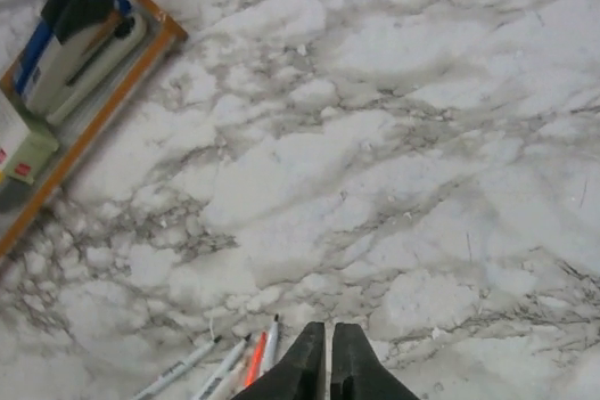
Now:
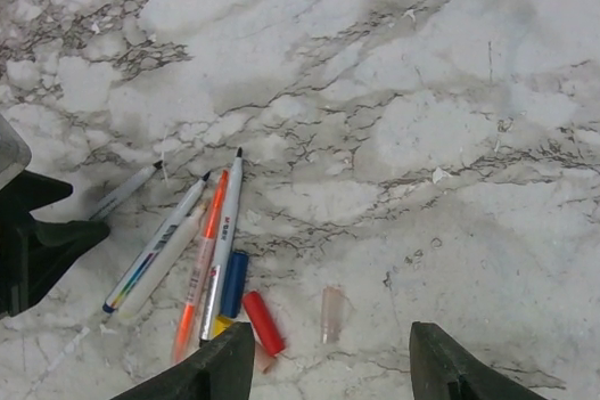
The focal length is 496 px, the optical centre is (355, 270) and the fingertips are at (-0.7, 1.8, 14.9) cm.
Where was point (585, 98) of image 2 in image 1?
[542, 273]
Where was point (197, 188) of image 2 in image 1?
[240, 347]
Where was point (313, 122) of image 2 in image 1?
[336, 293]
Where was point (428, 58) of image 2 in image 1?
[423, 246]
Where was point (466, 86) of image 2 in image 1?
[453, 265]
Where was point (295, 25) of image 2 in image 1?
[321, 222]
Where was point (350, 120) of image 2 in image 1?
[365, 291]
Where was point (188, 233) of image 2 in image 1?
[230, 384]
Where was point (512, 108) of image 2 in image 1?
[489, 281]
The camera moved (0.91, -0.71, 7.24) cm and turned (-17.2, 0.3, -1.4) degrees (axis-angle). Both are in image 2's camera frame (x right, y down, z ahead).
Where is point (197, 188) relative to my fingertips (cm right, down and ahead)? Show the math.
Same point in image 1: (240, 347)
Lens distortion: small
With the camera's turn undone = (240, 347) rotated by (17.2, -0.3, 1.4) degrees = (237, 194)
Shift in x = 237 − 197 = 40 px
Pixels from centre = 237 − 355 = -118 px
Depth = (focal length × move right − pixels from centre × move ahead) / shift = (496 × 0.91 − (-118) × 7.24) / 40 = (451.36 − (-854.32)) / 40 = 1305.68 / 40 = 32.6 cm
Right of the camera = (x − centre x) × depth / focal length = (197 − 355) × 32.6 / 496 = -10.4 cm
Down from the camera = (y − centre y) × depth / focal length = (188 − 270) × 32.6 / 496 = -5.4 cm
From the fingertips = (right, down, depth) − fingertips = (-10.4, -5.4, 32.6) − (-0.7, 1.8, 14.9) = (-9.7, -7.2, 17.7) cm
If I closed now, would that point be between the fingertips? no
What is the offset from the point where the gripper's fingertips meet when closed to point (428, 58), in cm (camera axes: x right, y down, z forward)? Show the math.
Same point in image 1: (423, 246)
Lens distortion: small
With the camera's turn undone = (423, 246) rotated by (17.2, -0.3, 1.4) degrees = (427, 92)
Shift in y = 92 − 58 = 34 px
Pixels from centre = 92 − 270 = -178 px
Depth = (focal length × move down − pixels from centre × move ahead) / shift = (496 × (-0.71) − (-178) × 7.24) / 34 = (-352.16 − (-1288.72)) / 34 = 936.56 / 34 = 27.5 cm
Right of the camera = (x − centre x) × depth / focal length = (428 − 355) × 27.5 / 496 = 4.0 cm
Down from the camera = (y − centre y) × depth / focal length = (58 − 270) × 27.5 / 496 = -11.8 cm
From the fingertips = (right, down, depth) − fingertips = (4.0, -11.8, 27.5) − (-0.7, 1.8, 14.9) = (4.7, -13.6, 12.6) cm
If I closed now, would that point be between the fingertips? no
